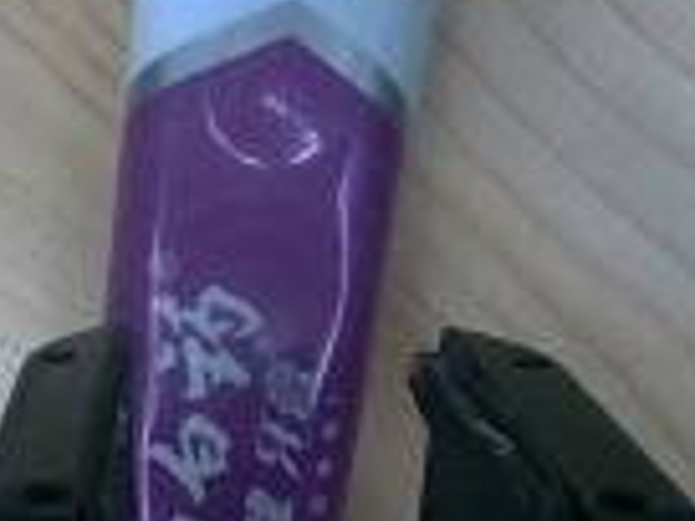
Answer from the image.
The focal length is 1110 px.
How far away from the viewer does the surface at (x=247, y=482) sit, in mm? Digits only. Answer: 126
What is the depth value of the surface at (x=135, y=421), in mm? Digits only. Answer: 125
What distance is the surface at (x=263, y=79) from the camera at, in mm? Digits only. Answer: 130
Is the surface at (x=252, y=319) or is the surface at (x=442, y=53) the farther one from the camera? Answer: surface at (x=442, y=53)
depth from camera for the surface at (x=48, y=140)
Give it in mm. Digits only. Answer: 144
